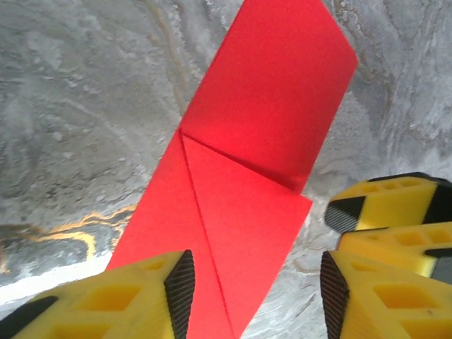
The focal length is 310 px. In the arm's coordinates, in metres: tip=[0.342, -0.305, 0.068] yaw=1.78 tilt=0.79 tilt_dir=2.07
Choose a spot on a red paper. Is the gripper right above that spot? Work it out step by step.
Red paper: pixel (222, 198)
Where the gripper would land: (172, 214)
Error right in the picture ≈ 0.025 m
Error up in the picture ≈ 0.000 m
Picture right, in the arm's axes = (cos(yaw), sin(yaw)) = (cos(1.78), sin(1.78)) = (-0.208, 0.978)
Picture up, in the arm's axes = (-sin(yaw), cos(yaw)) = (-0.978, -0.208)
Move = error right × picture right + error up × picture up = 0.025 × (-0.208, 0.978) + 0.000 × (-0.978, -0.208) = (-0.005, 0.024) m
Target = tip + move = (0.342, -0.305) + (-0.005, 0.024) = (0.337, -0.281) m
Length of the move = √((-0.005)² + 0.024²) = 0.025 m
Lined up (within 0.02 m)? 0.025 ≥ 0.02, so no
